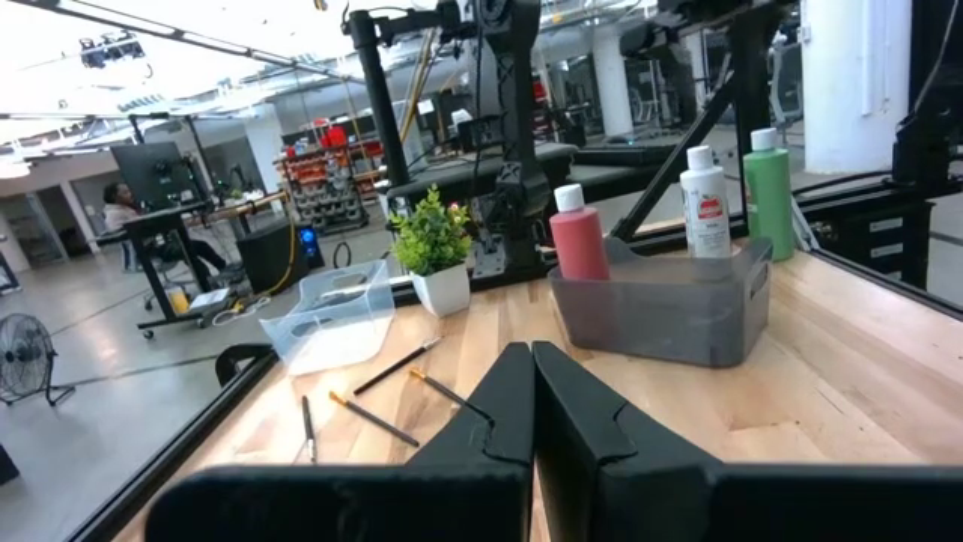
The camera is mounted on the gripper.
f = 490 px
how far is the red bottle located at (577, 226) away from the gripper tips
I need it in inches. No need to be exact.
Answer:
16 in
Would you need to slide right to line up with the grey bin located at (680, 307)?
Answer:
yes
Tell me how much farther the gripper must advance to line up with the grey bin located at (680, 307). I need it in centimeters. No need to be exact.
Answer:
31 cm
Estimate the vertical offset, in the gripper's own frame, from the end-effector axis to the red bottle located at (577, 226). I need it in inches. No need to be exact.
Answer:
down by 3 in
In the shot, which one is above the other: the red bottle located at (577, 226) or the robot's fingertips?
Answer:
the red bottle located at (577, 226)
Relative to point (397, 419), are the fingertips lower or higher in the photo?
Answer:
higher
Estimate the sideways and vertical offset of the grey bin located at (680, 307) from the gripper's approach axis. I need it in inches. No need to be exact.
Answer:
right by 6 in; down by 5 in
